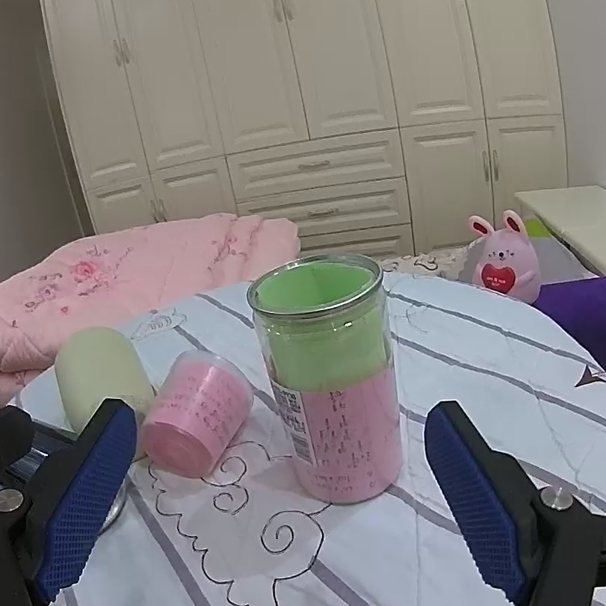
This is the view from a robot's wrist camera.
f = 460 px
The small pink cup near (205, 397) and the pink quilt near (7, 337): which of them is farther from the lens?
I'd go with the pink quilt.
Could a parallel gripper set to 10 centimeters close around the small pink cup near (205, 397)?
yes
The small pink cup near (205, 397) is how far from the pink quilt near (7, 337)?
My estimate is 90.9 centimeters.
